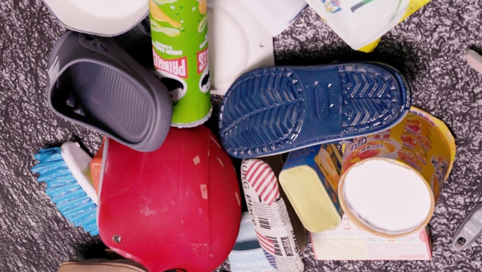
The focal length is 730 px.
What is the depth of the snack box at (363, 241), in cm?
97.1
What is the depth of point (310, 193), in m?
0.905
